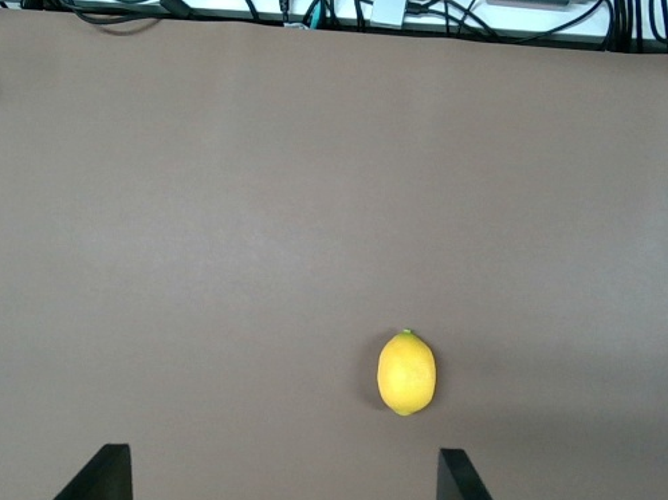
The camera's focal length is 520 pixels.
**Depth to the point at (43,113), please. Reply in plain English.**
The camera sees the point at (43,113) at a depth of 656 millimetres.

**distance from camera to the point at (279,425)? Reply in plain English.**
Relative to the camera, the point at (279,425) sits at a depth of 601 millimetres.

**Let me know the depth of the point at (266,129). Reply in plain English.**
The point at (266,129) sits 638 millimetres from the camera.

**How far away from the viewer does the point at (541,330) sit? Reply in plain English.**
The point at (541,330) sits 598 millimetres from the camera.

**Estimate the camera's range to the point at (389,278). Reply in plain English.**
The point at (389,278) appears at a camera distance of 612 millimetres.

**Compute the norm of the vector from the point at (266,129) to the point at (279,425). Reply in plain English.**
The 3D distance between the point at (266,129) and the point at (279,425) comes to 356 millimetres.

